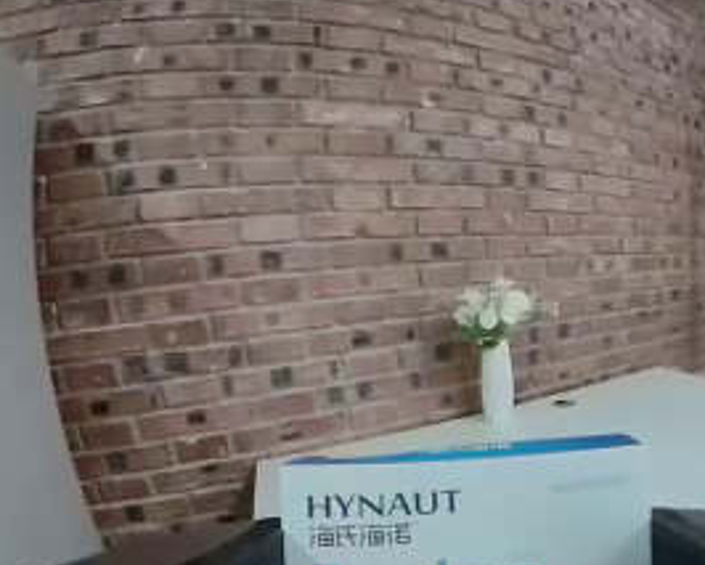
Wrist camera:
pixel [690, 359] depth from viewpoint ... 108.6cm.
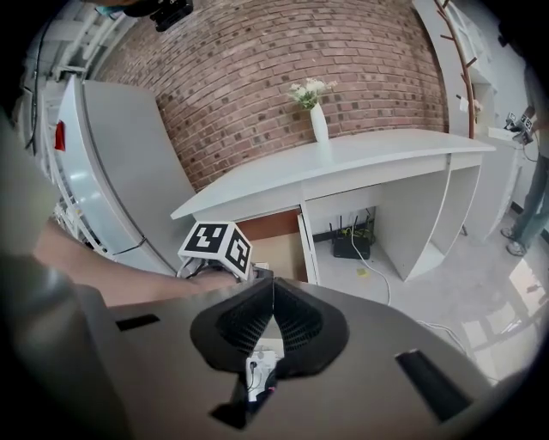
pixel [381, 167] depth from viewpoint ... 22.5cm.
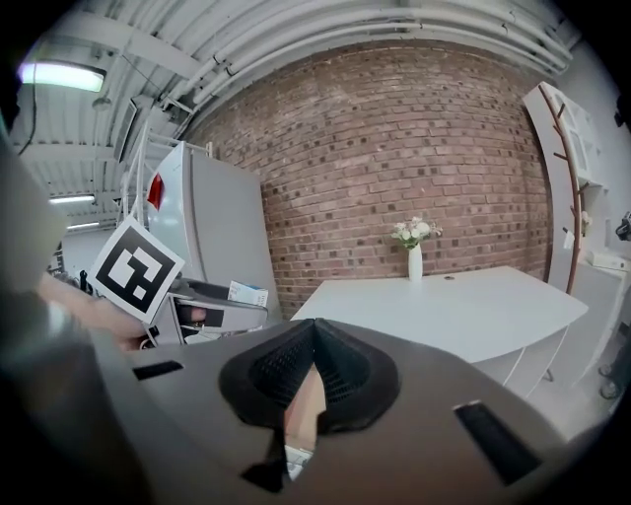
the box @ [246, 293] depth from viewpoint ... 18.4cm.
